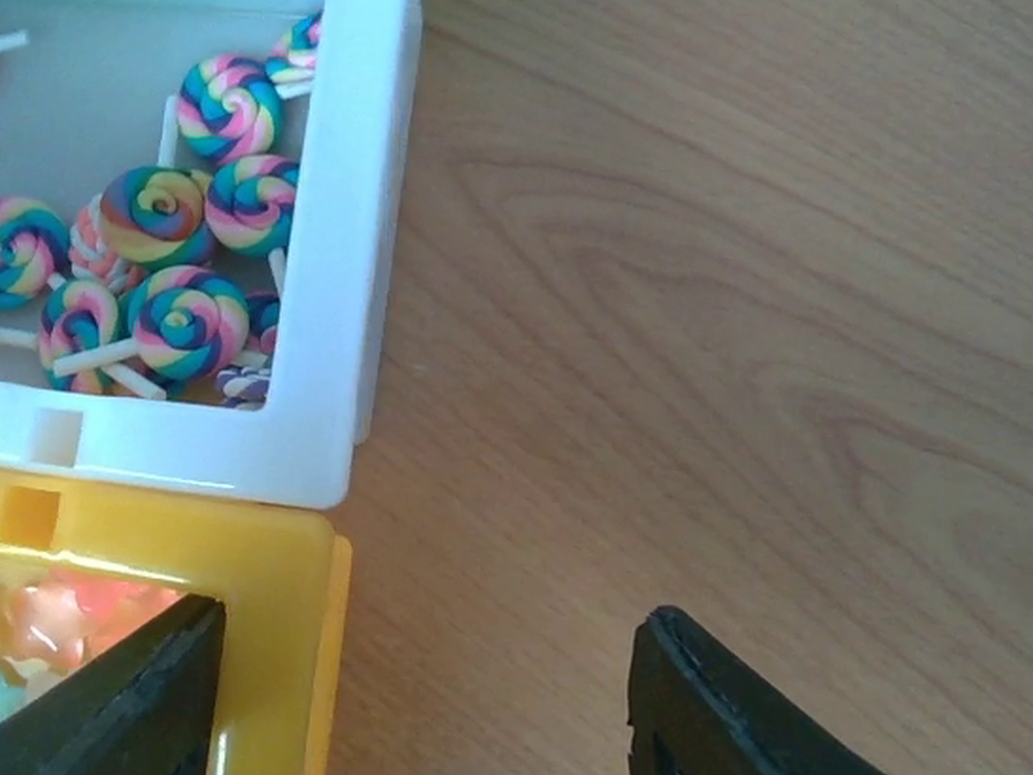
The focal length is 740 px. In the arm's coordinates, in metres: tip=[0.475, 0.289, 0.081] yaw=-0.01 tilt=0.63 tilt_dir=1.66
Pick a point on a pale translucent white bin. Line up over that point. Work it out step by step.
Pale translucent white bin: pixel (121, 8)
Spot straight below the gripper: (462, 591)
Offset right in the picture ≈ -0.082 m
Offset up in the picture ≈ 0.136 m
Picture right, in the arm's axes = (cos(yaw), sin(yaw)) = (cos(-0.01), sin(-0.01)) = (1.000, -0.010)
Picture up, in the arm's axes = (-sin(yaw), cos(yaw)) = (0.010, 1.000)
Move = offset right × picture right + offset up × picture up = -0.082 × (1.000, -0.010) + 0.136 × (0.010, 1.000) = (-0.081, 0.137) m
New position = tip + move = (0.475, 0.289) + (-0.081, 0.137) = (0.394, 0.426) m
Distance to move = √((-0.081)² + 0.137²) = 0.159 m
Lined up to begin with (within 0.02 m)? 0.159 ≥ 0.02, so no
